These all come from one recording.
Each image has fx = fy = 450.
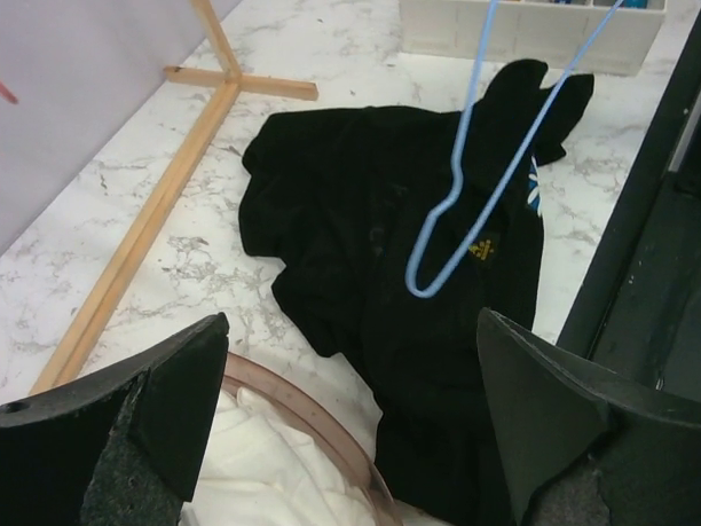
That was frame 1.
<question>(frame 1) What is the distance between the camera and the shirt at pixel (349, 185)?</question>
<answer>22.3 inches.</answer>
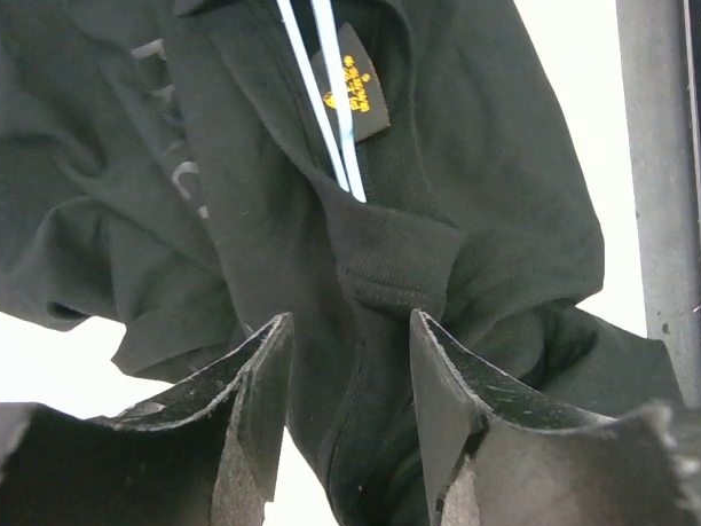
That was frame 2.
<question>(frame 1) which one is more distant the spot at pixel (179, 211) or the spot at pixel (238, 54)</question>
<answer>The spot at pixel (238, 54).</answer>
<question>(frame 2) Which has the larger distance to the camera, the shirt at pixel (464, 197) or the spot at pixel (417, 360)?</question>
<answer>The shirt at pixel (464, 197).</answer>
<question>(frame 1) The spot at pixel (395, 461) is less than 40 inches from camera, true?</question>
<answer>Yep.</answer>
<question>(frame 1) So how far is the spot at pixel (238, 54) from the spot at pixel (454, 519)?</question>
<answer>28.9 inches.</answer>
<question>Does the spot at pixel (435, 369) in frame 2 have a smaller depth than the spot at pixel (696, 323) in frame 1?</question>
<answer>Yep.</answer>
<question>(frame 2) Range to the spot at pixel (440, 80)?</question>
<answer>7.9 inches.</answer>
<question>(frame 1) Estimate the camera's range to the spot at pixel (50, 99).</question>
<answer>24.4 inches.</answer>
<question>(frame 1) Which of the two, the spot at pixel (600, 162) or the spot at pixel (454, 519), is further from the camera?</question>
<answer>The spot at pixel (600, 162).</answer>
